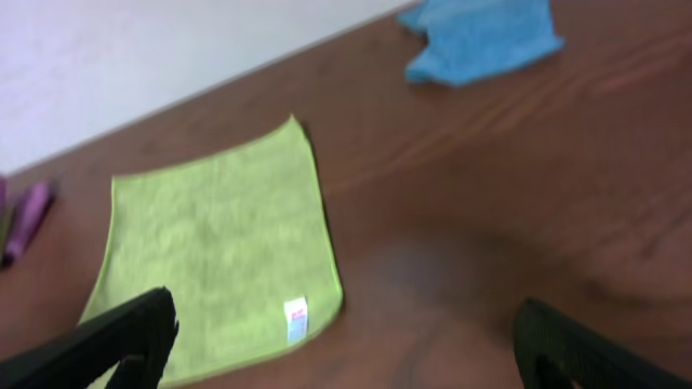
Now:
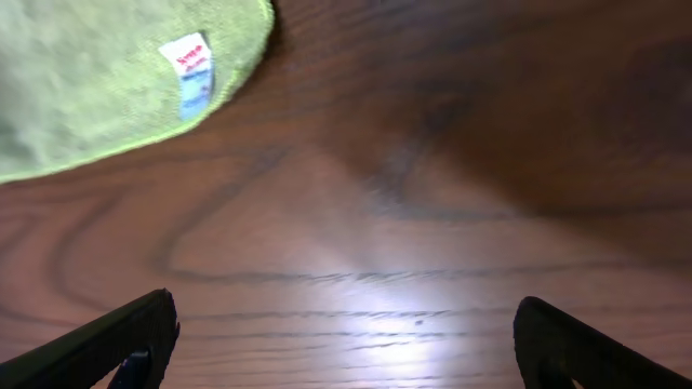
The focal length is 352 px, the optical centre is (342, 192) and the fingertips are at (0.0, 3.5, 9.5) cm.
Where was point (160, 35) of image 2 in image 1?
[281, 299]
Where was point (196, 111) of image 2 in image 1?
[296, 339]
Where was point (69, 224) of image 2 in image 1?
out of view
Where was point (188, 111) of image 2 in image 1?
[291, 339]
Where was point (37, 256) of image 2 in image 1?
out of view
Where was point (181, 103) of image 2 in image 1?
[287, 334]
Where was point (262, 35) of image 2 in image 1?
[336, 302]
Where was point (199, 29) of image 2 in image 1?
[304, 295]
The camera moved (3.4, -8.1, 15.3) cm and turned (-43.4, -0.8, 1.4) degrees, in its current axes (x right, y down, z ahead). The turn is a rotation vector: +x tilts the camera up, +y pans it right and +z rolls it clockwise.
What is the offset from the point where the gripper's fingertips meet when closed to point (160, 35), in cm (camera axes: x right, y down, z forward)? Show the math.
Same point in image 1: (281, 299)
Lens distortion: small
Without the rotation = (281, 299) rotated by (43.4, 0.8, -1.4) degrees = (282, 18)
Parallax in x = 282 - 160 = 122 px
Pixels from centre = 282 - 342 = -60 px
Depth = (focal length × move right - pixels from centre × move ahead) / parallax = (352 × 3.4 - (-60) × 15.3) / 122 = (1196.8 - (-918)) / 122 = 2114.8 / 122 = 17.3 cm
Right of the camera ≈ -9.0 cm
Down from the camera ≈ -7.9 cm
From the fingertips = (right, down, depth) - fingertips = (-9.0, -7.9, 17.3) - (0.0, 3.5, 9.5) = (-9.0, -11.4, 7.8) cm
If I closed now, would that point be between the fingertips? no
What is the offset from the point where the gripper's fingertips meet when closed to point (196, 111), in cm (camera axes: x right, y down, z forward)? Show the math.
Same point in image 1: (296, 339)
Lens distortion: small
Without the rotation = (296, 339) rotated by (43.4, 0.8, -1.4) degrees = (302, 60)
Parallax in x = 302 - 196 = 106 px
Pixels from centre = 302 - 342 = -40 px
Depth = (focal length × move right - pixels from centre × move ahead) / parallax = (352 × 3.4 - (-40) × 15.3) / 106 = (1196.8 - (-612)) / 106 = 1808.8 / 106 = 17.1 cm
Right of the camera = (x - centre x) × depth / focal length = (196 - 342) × 17.1 / 352 = -7.1 cm
Down from the camera = (y - centre y) × depth / focal length = (111 - 192) × 17.1 / 352 = -3.9 cm
From the fingertips = (right, down, depth) - fingertips = (-7.1, -3.9, 17.1) - (0.0, 3.5, 9.5) = (-7.1, -7.4, 7.6) cm
If I closed now, would that point be between the fingertips? no
